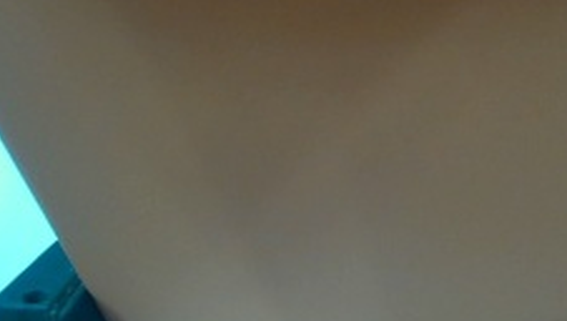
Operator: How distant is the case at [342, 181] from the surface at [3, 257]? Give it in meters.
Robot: Looks like 0.225 metres.
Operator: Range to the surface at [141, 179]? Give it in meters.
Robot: The depth is 0.050 metres.
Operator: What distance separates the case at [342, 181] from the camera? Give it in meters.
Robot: 0.050 metres from the camera.
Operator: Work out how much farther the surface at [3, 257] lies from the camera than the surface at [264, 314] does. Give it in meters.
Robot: It's 0.167 metres deeper.
